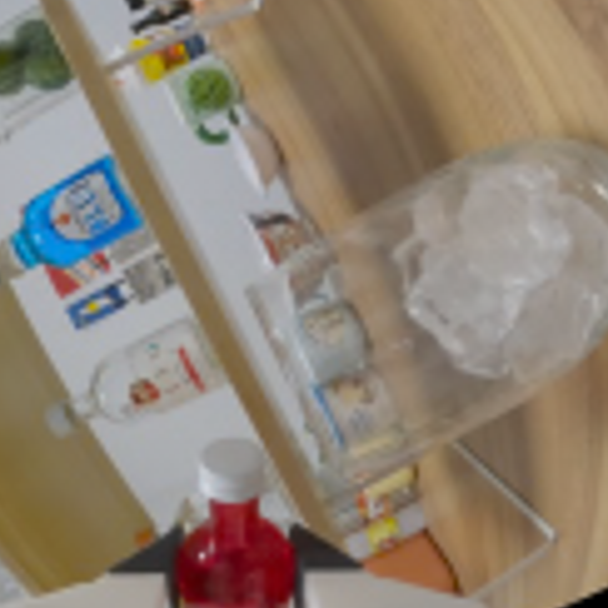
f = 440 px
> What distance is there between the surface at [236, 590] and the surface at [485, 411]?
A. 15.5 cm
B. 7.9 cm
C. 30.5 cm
B.
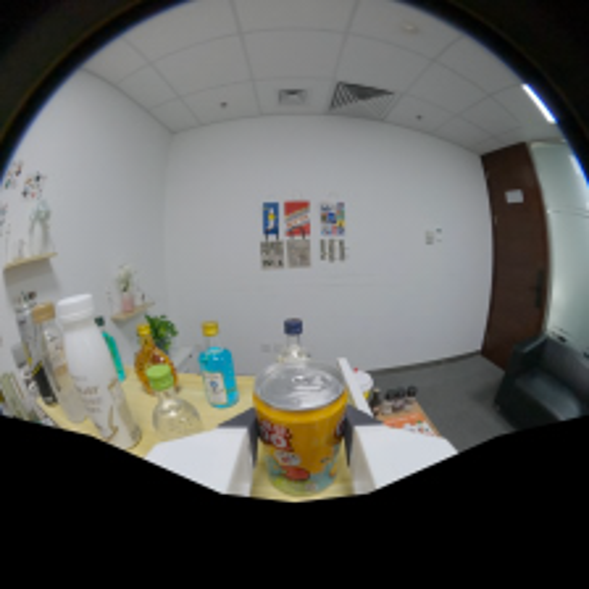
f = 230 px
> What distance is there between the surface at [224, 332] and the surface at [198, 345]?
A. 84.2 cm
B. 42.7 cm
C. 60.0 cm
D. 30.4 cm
D.
